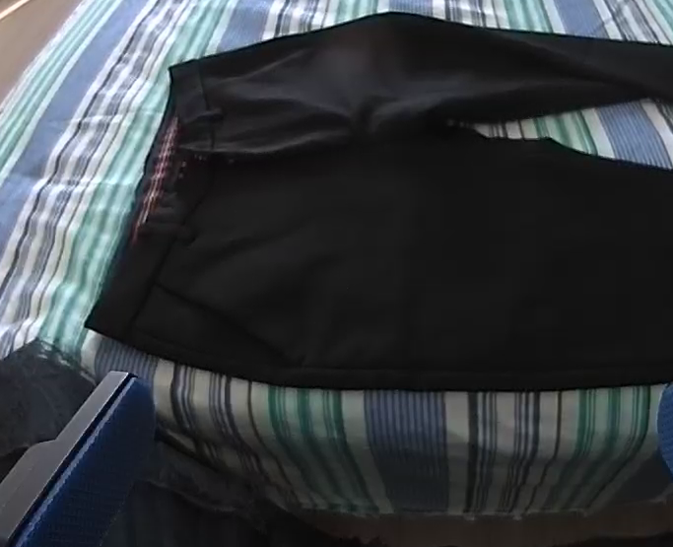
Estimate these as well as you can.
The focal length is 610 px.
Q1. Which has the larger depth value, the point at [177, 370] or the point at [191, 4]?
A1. Looks like the point at [191, 4].

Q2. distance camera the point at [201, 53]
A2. I'd say 69.5 centimetres.

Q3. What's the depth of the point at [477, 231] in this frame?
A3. Estimated at 45.1 centimetres.

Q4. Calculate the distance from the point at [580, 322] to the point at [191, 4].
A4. The distance is about 67.5 centimetres.

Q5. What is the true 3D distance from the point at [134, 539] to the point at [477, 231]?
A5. Around 32.0 centimetres, point to point.

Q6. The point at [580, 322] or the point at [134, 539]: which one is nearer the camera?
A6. The point at [134, 539].

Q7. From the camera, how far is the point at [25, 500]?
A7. Maybe 7.8 centimetres.

